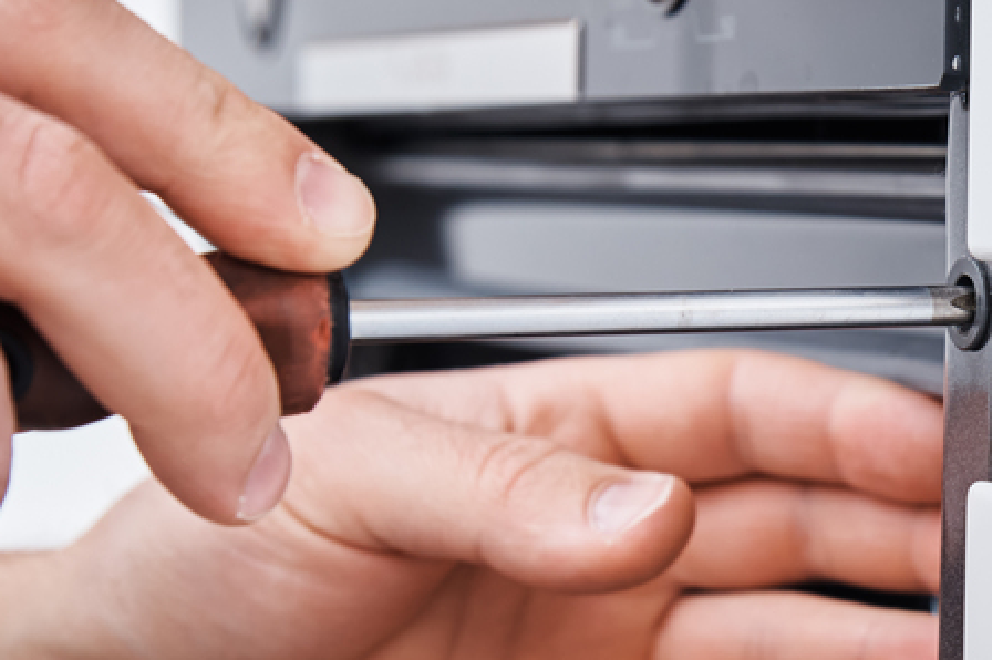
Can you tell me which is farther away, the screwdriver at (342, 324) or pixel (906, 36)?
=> pixel (906, 36)
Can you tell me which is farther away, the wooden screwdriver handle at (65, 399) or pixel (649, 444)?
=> pixel (649, 444)
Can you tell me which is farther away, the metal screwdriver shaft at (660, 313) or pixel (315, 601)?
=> pixel (315, 601)
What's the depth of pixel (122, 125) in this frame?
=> roughly 46.8 centimeters
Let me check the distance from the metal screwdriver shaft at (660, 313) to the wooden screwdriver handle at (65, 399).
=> roughly 9.8 centimeters
